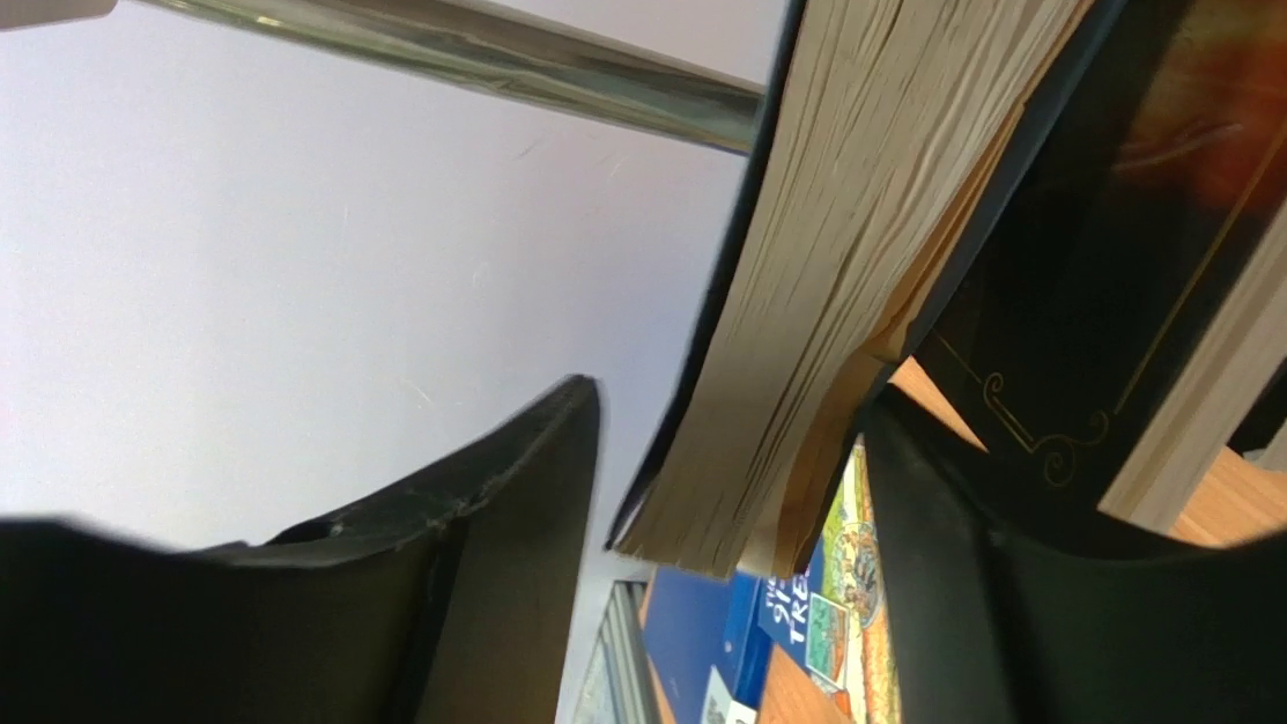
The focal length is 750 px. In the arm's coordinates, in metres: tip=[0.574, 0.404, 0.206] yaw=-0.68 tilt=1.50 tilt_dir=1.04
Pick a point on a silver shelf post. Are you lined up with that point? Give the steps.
Silver shelf post: at (434, 39)
Where the gripper would land if lowered straight down: (1282, 492)
Gap right in the picture ≈ -0.045 m
Gap up in the picture ≈ 0.114 m
Picture right, in the arm's axes = (cos(yaw), sin(yaw)) = (cos(-0.68), sin(-0.68)) = (0.778, -0.629)
Picture up, in the arm's axes = (-sin(yaw), cos(yaw)) = (0.629, 0.778)
Move = gap right · picture right + gap up · picture up = -0.045 · (0.778, -0.629) + 0.114 · (0.629, 0.778) = (0.037, 0.117) m
Target = tip + move = (0.574, 0.404) + (0.037, 0.117) = (0.611, 0.521) m
Length of the move = √(0.037² + 0.117²) = 0.123 m
Lined up (within 0.02 m)? 0.123 ≥ 0.02, so no
